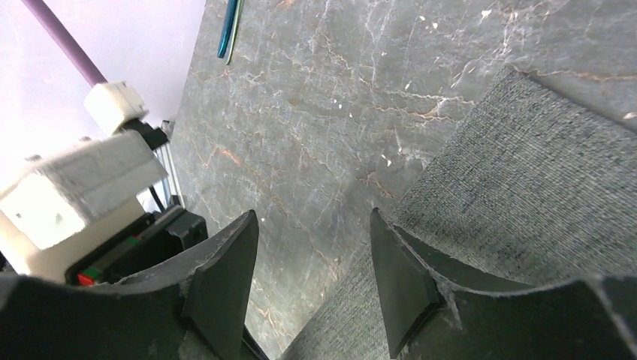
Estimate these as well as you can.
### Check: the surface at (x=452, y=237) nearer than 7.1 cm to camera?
no

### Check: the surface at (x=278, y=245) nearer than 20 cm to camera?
no

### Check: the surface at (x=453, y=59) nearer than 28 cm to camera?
yes

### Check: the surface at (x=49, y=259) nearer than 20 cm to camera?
yes

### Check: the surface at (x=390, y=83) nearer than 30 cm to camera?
yes

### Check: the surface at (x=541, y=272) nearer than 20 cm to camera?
yes

